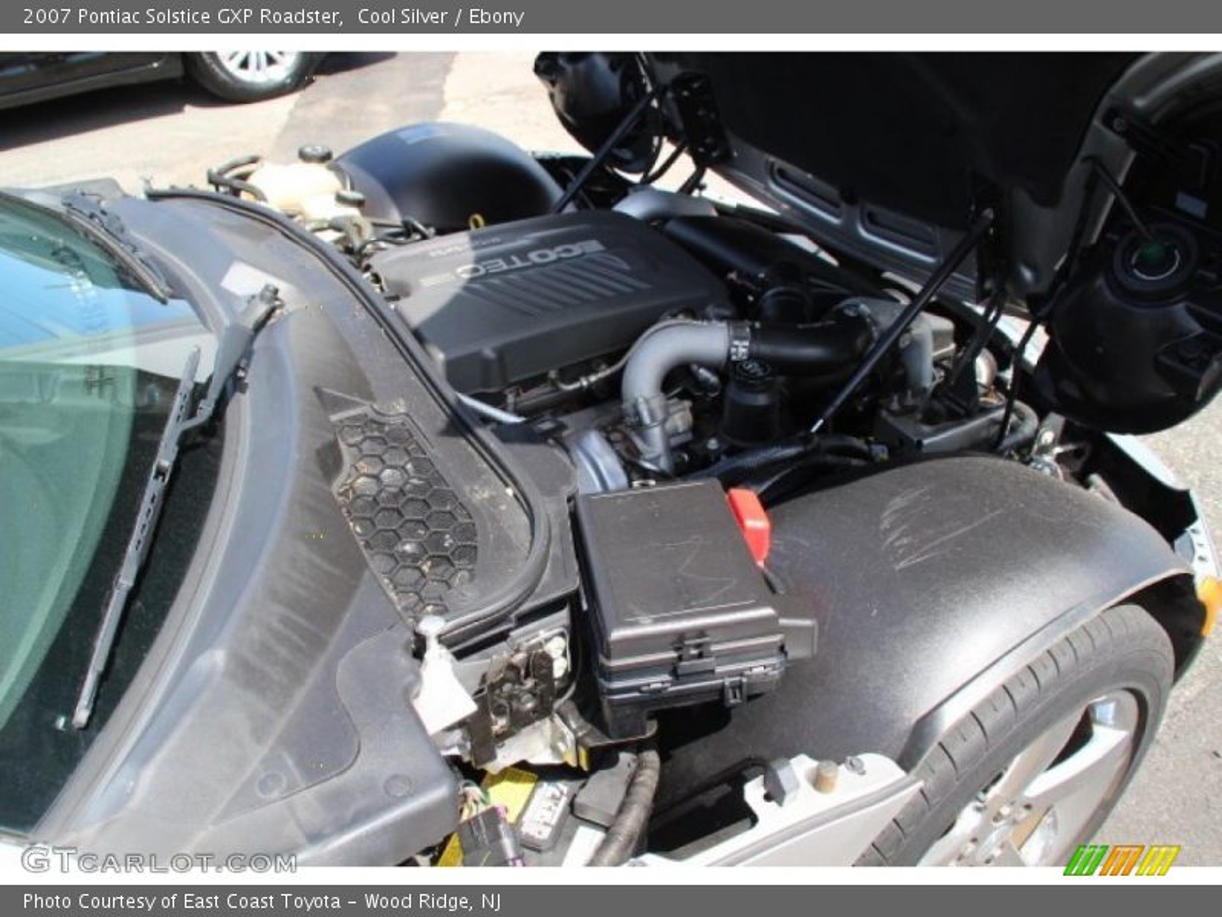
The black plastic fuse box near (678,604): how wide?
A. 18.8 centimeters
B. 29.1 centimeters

A. 18.8 centimeters

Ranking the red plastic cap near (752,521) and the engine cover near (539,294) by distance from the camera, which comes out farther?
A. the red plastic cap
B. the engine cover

B. the engine cover

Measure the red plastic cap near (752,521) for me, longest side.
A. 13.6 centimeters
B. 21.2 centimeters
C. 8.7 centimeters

C. 8.7 centimeters

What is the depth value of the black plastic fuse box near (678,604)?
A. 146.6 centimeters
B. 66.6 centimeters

A. 146.6 centimeters

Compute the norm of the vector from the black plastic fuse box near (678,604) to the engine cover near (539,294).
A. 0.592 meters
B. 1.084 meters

A. 0.592 meters

